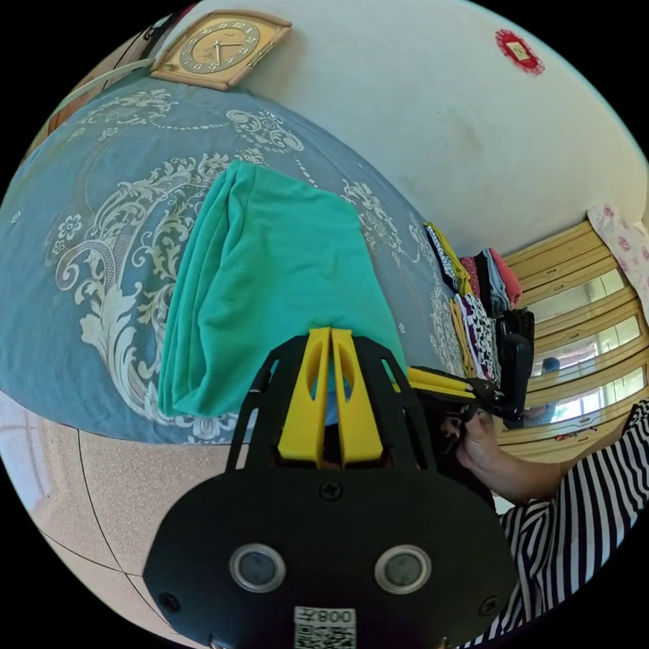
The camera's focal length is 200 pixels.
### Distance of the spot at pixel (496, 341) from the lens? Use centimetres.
~107 cm

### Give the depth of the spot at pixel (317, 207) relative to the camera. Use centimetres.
~39 cm

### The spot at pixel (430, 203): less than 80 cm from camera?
No

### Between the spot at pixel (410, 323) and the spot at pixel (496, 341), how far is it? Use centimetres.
~104 cm

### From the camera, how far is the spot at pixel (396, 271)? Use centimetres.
~64 cm

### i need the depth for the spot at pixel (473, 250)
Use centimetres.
~156 cm

